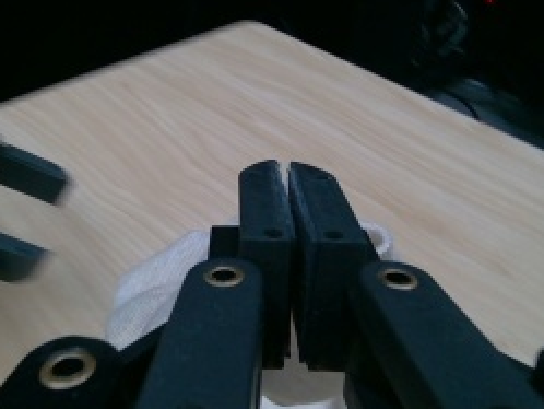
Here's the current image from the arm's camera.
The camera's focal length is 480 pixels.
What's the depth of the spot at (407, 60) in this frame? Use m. 1.599m
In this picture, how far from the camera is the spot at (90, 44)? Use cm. 110.4cm
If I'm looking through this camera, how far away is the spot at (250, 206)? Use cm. 9.0cm
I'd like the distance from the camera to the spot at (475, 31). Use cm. 167.8cm
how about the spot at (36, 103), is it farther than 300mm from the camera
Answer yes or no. Yes
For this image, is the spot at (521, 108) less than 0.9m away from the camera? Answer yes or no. No
